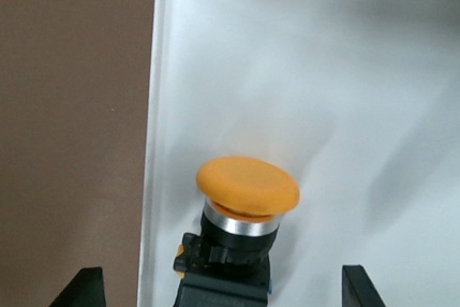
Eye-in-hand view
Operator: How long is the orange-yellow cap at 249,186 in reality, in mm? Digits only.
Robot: 41
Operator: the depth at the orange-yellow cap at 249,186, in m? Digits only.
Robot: 0.159
